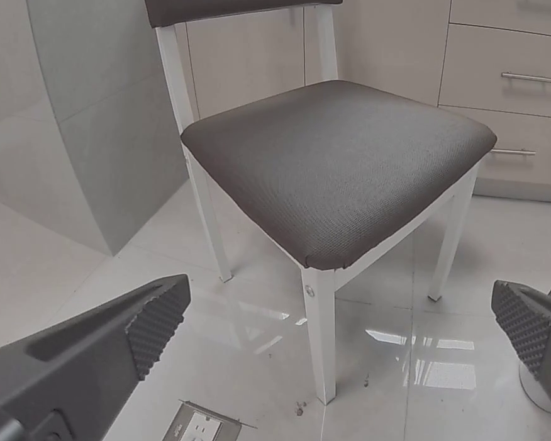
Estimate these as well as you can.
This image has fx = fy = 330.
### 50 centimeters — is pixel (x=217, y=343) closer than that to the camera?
no

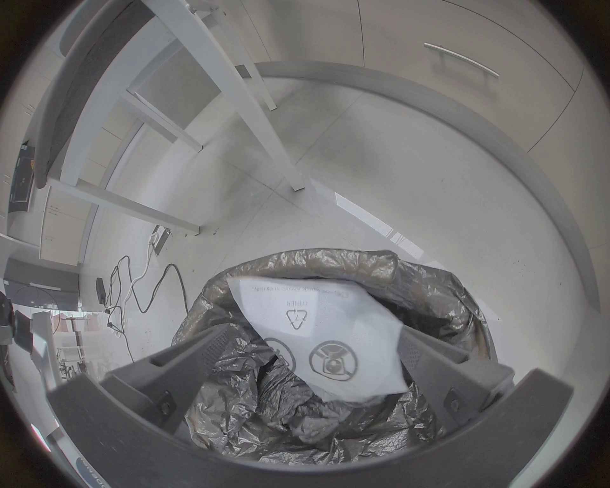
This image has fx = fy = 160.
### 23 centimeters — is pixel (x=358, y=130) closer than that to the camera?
no

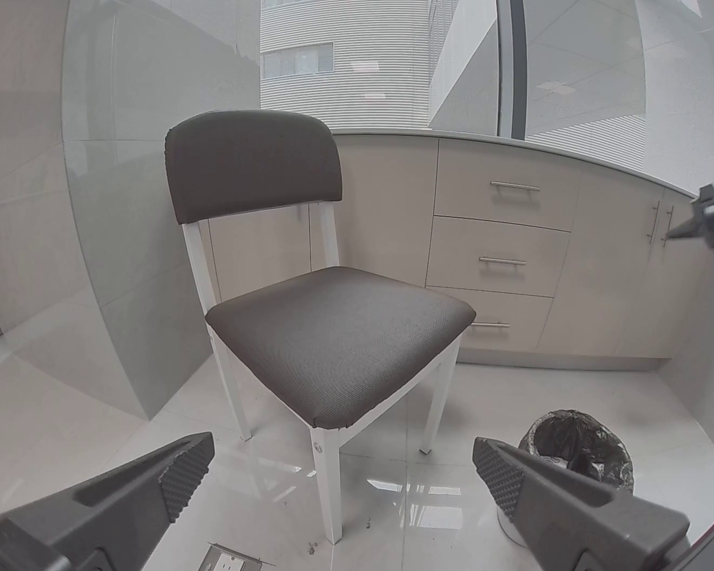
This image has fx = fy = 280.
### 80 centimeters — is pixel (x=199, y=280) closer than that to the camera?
yes

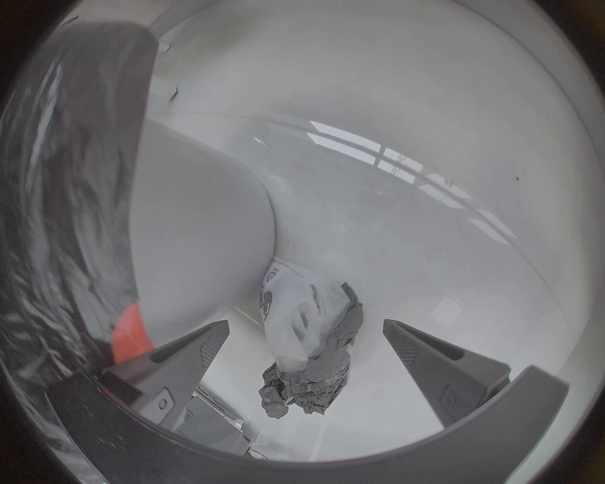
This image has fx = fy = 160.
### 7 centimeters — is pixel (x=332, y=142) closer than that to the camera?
no

